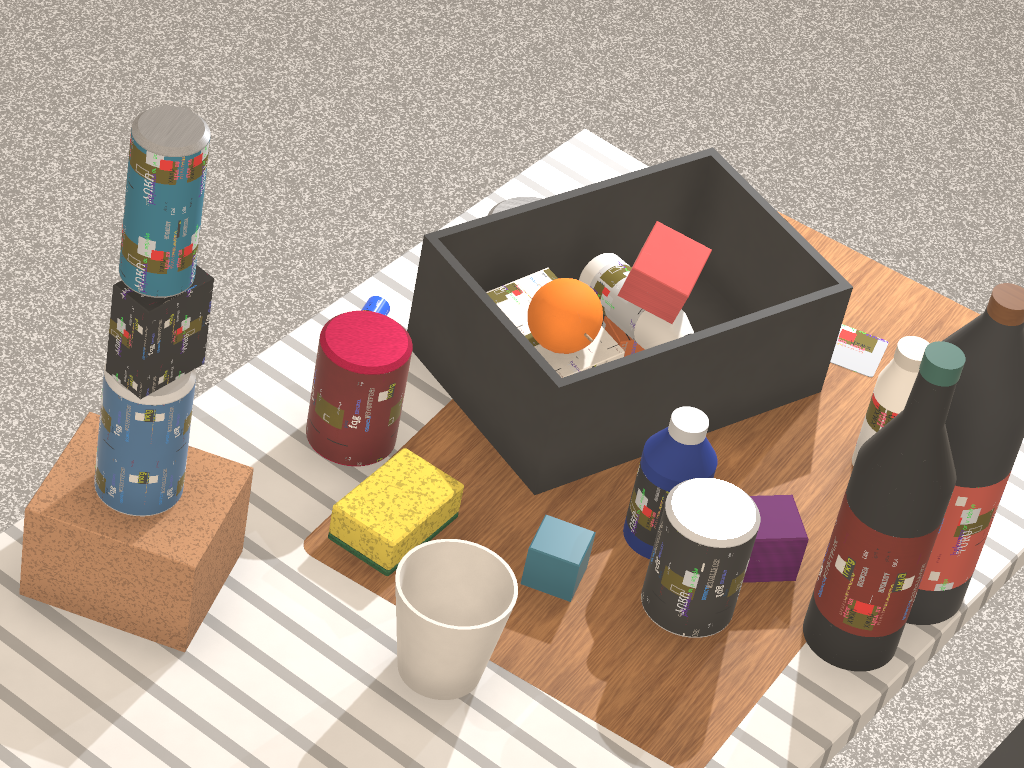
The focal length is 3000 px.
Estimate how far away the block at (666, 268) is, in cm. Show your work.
Actual size ~ 7.0 cm
Endpoints: (645, 309), (684, 235)
Size in pixels = sqrt((684 - 645)**2 + (309 - 235)**2) = 84 px
Depth = focal length * actual size / size in pixels = 3000 * 7.0 / 84 = 250.0 cm
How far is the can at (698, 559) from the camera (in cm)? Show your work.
Actual size ~ 12.7 cm
Endpoints: (677, 634), (722, 480)
Size in pixels = sqrt((722 - 677)**2 + (634 - 480)**2) = 160 px
Depth = focal length * actual size / size in pixels = 3000 * 12.7 / 160 = 238.1 cm
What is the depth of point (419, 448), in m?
2.451
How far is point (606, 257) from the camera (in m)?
2.562
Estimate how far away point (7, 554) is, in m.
2.295
